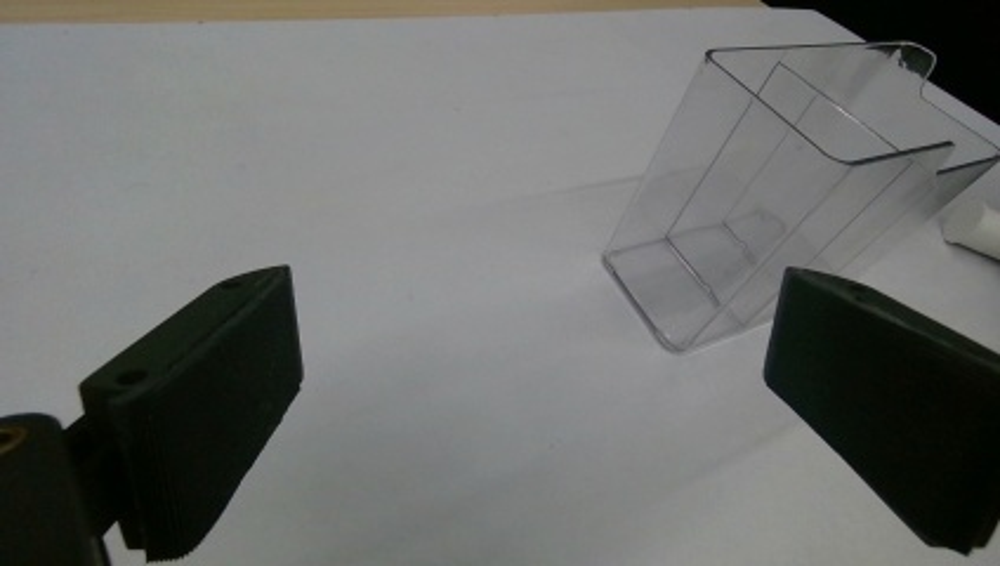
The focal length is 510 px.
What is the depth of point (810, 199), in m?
0.152
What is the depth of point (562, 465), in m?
0.176
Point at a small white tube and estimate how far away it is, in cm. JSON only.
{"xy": [970, 229], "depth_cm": 29.8}
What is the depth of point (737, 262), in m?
0.182
